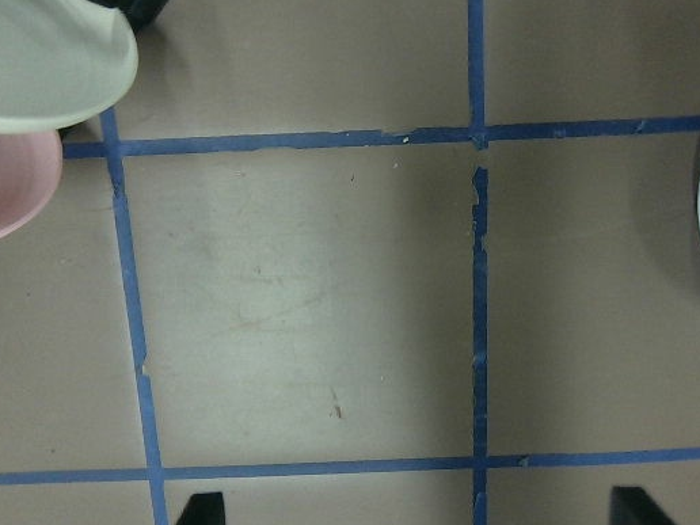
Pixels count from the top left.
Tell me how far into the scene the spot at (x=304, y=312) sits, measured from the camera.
Looks like 44.1 centimeters.
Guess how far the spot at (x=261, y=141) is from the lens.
The camera is 41.8 centimeters from the spot at (x=261, y=141).
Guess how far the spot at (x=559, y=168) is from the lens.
Around 41.7 centimeters.
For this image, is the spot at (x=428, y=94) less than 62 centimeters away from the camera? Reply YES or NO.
YES.
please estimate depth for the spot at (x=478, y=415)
Maybe 45.5 centimeters.
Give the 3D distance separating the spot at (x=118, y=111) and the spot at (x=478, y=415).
They're about 32.4 centimeters apart.
